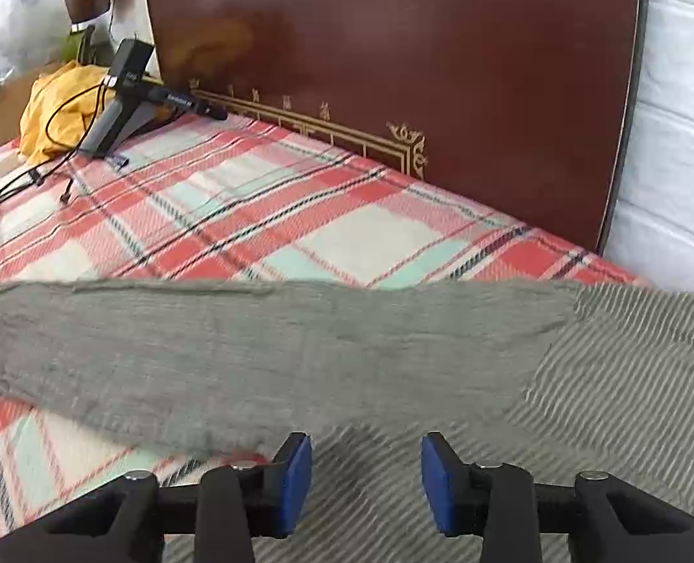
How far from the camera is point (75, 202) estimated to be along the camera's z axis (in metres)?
0.498

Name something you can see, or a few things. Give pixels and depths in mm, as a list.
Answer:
- plaid bed (227,219): 400 mm
- grey striped shirt (649,401): 190 mm

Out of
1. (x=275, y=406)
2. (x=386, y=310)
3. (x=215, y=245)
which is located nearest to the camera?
(x=275, y=406)

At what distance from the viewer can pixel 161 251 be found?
1.240 feet

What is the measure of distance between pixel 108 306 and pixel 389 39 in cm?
31.4

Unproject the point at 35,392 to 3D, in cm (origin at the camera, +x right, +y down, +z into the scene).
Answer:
(-20.3, 6.7, 26.2)

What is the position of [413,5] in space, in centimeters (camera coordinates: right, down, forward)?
(5.1, -22.6, 34.7)

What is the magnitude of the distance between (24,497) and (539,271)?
33.6cm

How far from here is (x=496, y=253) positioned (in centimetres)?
31.5

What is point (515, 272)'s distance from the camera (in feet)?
0.975

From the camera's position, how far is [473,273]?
0.302 m

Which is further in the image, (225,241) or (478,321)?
(225,241)

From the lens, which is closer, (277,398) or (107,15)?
(277,398)

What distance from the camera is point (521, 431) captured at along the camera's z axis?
19.5cm

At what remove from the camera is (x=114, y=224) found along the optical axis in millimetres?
433

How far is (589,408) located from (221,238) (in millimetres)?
290

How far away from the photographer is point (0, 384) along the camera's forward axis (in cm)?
27.1

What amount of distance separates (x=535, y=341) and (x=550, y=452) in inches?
2.65
